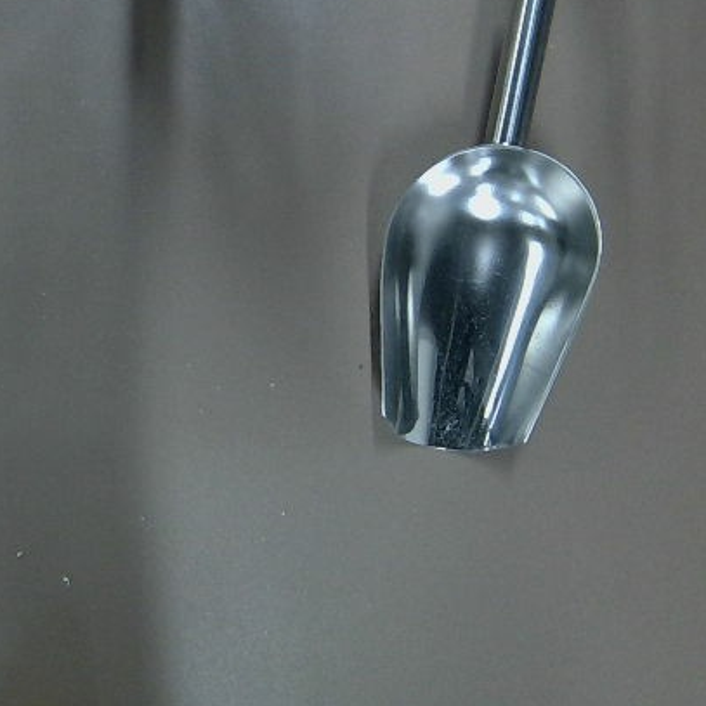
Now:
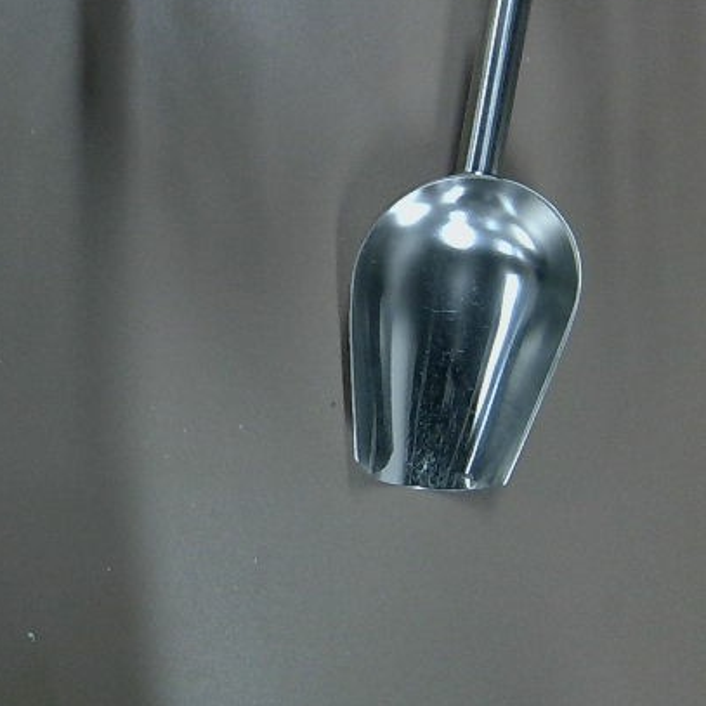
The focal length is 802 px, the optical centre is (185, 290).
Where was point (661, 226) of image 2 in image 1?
[677, 207]
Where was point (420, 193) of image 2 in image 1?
[449, 163]
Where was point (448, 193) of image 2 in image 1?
[476, 165]
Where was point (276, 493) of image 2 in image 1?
[304, 450]
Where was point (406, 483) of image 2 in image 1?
[430, 443]
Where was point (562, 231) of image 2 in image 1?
[584, 201]
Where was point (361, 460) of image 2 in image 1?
[388, 421]
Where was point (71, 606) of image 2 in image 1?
[105, 552]
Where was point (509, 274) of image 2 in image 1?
[531, 245]
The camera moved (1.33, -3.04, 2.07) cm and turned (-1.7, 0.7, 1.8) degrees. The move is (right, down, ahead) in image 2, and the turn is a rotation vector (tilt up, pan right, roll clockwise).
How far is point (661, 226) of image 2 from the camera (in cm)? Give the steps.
Match in image 1: (677, 207)
Lens distortion: small
Corrected for the turn = (677, 207) rotated by (1.7, -0.7, -1.8) degrees = (662, 168)
Shift in y = 168 − 226 = -58 px
Pixels from centre = 168 − 290 = -122 px
Depth = (focal length × move down − pixels from centre × move ahead) / shift = (802 × (-3.04) − (-122) × 2.07) / (-58) = (-2438.08 − (-252.54)) / (-58) = -2185.54 / (-58) = 37.7 cm
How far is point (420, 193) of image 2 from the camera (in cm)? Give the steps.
Match in image 1: (449, 163)
Lens distortion: small
Corrected for the turn = (449, 163) rotated by (1.7, -0.7, -1.8) degrees = (435, 131)
Shift in y = 131 − 193 = -62 px
Pixels from centre = 131 − 290 = -159 px
Depth = (focal length × move down − pixels from centre × move ahead) / shift = (802 × (-3.04) − (-159) × 2.07) / (-62) = (-2438.08 − (-329.13)) / (-62) = -2108.95 / (-62) = 34.0 cm
